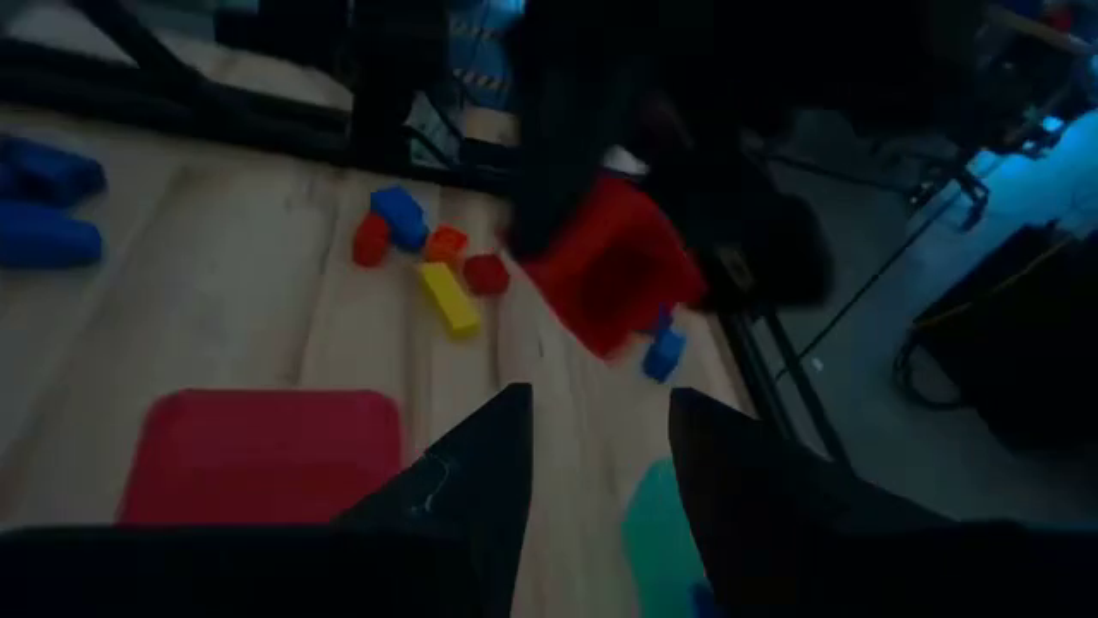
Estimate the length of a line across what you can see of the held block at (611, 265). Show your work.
True span ~ 3.2 cm
Edge pixels: (574, 215), (653, 323)
Span in the image = sqrt((653 - 574)**2 + (323 - 215)**2) = 134 px
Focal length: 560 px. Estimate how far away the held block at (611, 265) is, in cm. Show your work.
Depth = focal length * true span / span in the image = 560 * 3.2 / 134 = 13.4 cm
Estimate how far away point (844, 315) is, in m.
2.552
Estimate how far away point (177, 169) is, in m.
0.489
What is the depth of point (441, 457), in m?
0.074
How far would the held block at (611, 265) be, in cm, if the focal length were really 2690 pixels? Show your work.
Depth = focal length * true span / span in the image = 2690 * 3.2 / 134 = 64.2 cm
